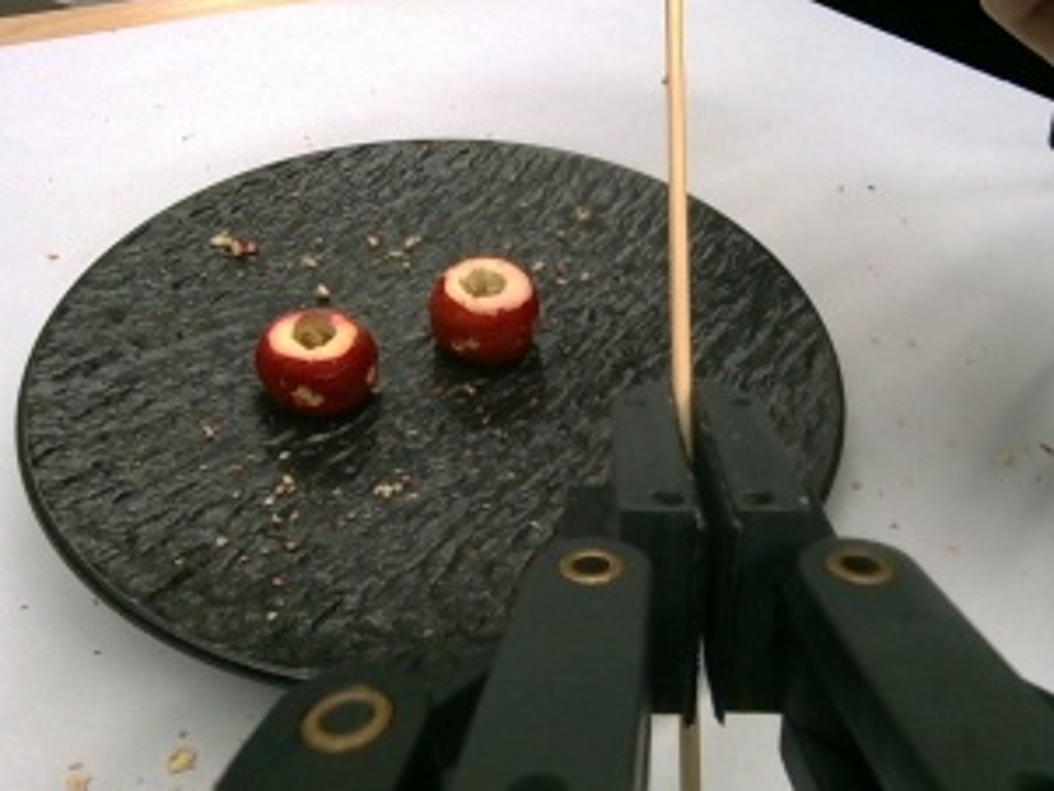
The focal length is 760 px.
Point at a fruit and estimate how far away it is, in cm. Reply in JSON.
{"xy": [484, 302], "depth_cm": 20.7}
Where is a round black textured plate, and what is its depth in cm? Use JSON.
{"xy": [306, 544], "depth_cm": 16.5}
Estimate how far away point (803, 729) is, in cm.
7.4
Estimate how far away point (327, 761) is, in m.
0.053
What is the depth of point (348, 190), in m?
0.259
